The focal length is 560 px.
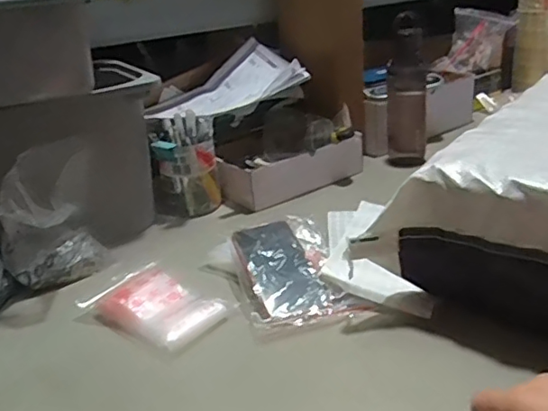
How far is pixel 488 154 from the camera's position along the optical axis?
1.800ft

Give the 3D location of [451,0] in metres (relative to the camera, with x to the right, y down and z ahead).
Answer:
(0.390, -0.451, 1.228)

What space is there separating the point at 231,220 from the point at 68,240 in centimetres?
23.8

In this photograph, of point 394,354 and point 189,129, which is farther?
point 189,129

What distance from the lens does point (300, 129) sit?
3.232ft

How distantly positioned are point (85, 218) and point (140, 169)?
4.62 inches

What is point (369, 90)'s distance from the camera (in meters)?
1.066

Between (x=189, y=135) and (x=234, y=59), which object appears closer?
(x=189, y=135)

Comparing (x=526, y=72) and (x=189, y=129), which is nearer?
(x=189, y=129)

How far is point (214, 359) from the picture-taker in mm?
556

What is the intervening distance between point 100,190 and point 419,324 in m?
0.470

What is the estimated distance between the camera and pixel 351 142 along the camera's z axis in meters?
0.937

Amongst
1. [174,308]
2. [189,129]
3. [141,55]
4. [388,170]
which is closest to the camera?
[174,308]

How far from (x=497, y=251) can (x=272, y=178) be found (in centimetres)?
42.2

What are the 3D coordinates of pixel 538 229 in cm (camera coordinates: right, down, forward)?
(22.9, 2.1, 48.3)

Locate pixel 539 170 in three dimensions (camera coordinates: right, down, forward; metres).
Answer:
(0.238, -0.031, 0.500)

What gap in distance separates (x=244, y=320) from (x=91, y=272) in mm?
245

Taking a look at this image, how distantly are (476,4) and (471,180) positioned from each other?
0.882 metres

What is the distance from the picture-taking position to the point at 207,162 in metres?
0.847

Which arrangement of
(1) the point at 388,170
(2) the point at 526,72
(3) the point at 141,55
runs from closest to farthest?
(1) the point at 388,170 → (3) the point at 141,55 → (2) the point at 526,72

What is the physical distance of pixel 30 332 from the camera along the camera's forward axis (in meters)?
0.622

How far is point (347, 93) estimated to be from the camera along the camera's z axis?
1024 millimetres

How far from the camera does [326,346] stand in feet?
1.846
